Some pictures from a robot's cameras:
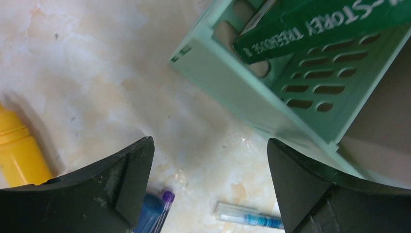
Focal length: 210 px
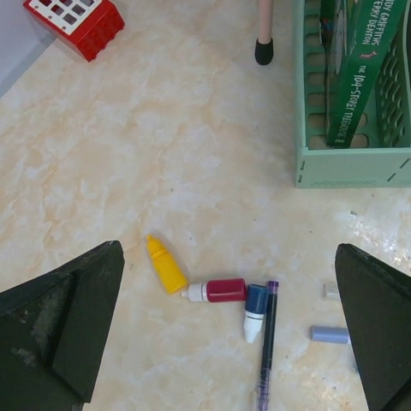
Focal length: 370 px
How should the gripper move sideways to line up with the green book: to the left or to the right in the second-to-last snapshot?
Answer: right
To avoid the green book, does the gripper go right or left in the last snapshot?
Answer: left
